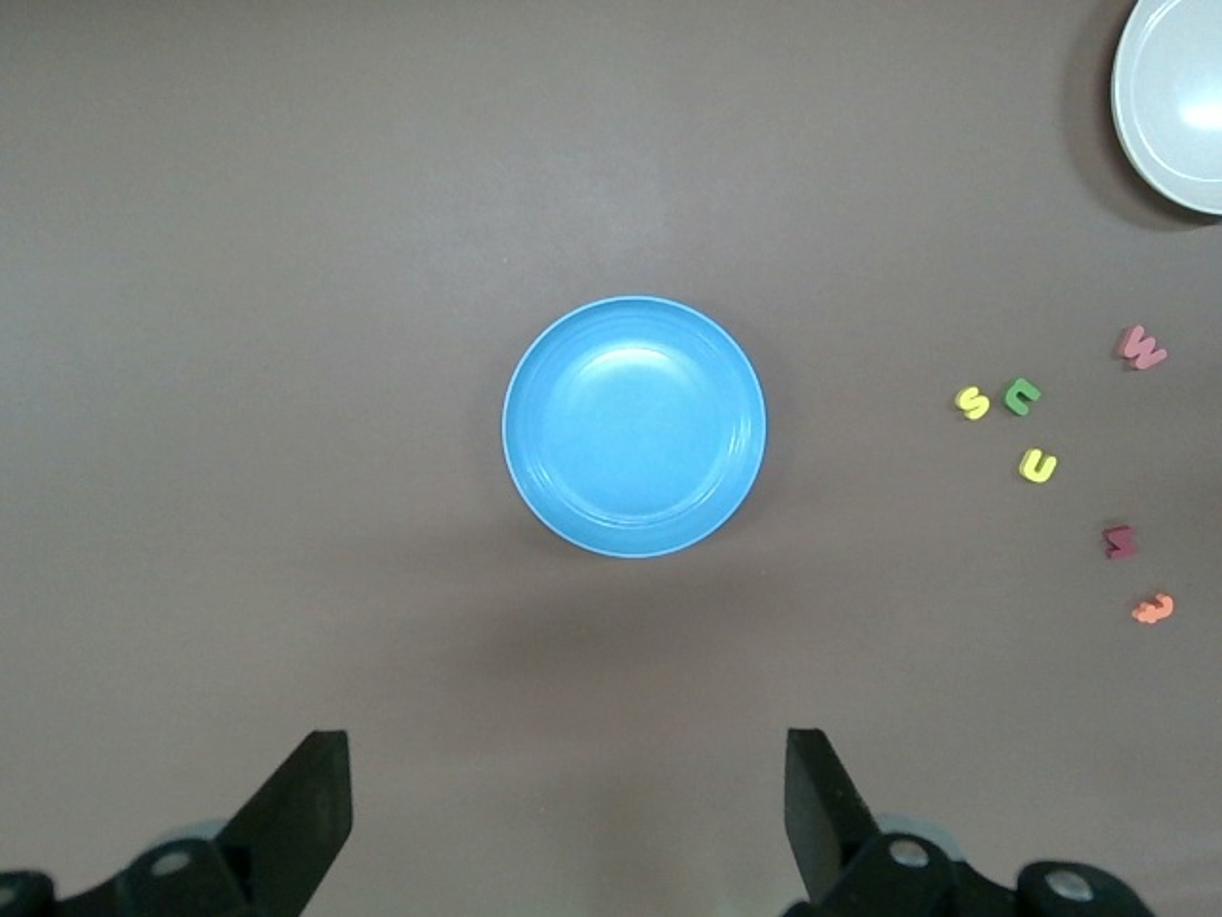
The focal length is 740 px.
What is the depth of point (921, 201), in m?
0.56
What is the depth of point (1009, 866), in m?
0.65
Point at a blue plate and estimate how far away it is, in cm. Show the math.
Location: (634, 428)
Edges: (503, 426), (764, 426)
Apparent span = 764 - 503 = 261 px
Actual span ≈ 19.7 cm
Depth = focal length * actual span / apparent span = 740 * 19.7 / 261 = 55.9 cm
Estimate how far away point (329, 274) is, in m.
0.55
